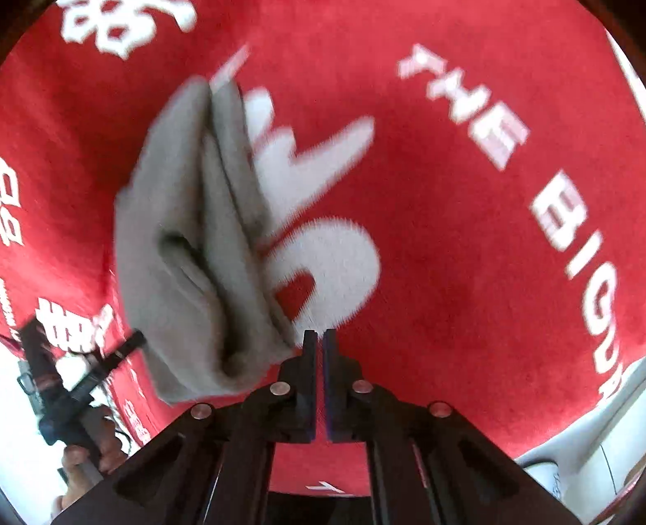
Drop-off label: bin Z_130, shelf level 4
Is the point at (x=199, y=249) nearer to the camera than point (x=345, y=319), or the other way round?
Point (x=345, y=319).
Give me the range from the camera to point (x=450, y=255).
About 114 millimetres.
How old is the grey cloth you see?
I can't tell the grey cloth's age from a photo.
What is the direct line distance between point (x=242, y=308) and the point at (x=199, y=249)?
About 53 millimetres.
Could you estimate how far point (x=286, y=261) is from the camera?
About 159 millimetres.
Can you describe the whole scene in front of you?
A folded grey cloth lies on a large red fabric printed with white lettering and shapes, and my black gripper jaws reach in from the bottom edge. On the left, a hand is next to another black device, with bright white areas at the left and lower right.
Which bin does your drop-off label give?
The label gives bin Z_130.
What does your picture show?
It shows a folded grey cloth on red fabric with white lettering, seen past my black gripper jaws, with a hand and another black device at the left.
